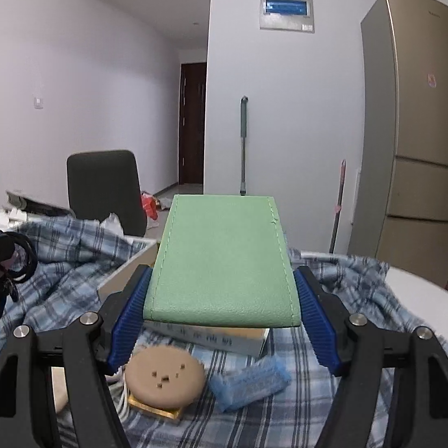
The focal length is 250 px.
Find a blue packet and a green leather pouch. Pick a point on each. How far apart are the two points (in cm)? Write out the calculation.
Blue packet: at (263, 379), depth ≈ 21.0 cm
Green leather pouch: at (222, 270), depth ≈ 11.9 cm
Difference across the image ≈ 15.6 cm
Depth difference = 21.0 - 11.9 = 9.1 cm
Distance = √(difference across the image² + depth difference²) = √(15.6² + 9.1²) = 18.1 cm
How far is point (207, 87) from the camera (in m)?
1.40
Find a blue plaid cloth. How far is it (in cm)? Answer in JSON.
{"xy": [78, 252], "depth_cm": 41.3}
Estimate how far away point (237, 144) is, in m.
1.45
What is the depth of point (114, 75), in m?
2.27
